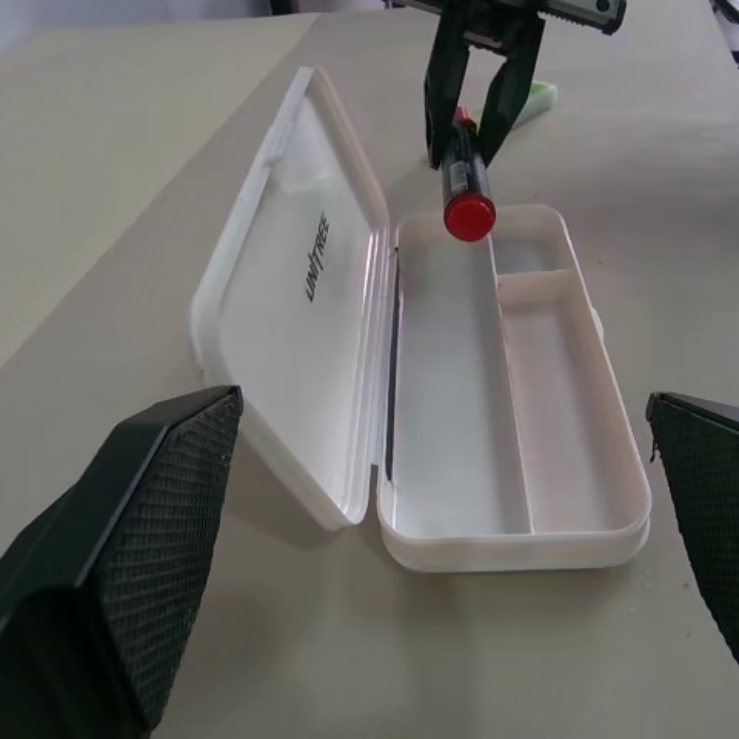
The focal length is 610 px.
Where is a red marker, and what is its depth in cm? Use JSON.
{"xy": [470, 211], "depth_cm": 24.4}
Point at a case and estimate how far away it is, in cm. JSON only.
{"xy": [414, 353], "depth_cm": 24.6}
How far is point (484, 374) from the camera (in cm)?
23.5
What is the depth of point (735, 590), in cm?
7.7
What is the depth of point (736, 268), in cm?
27.2
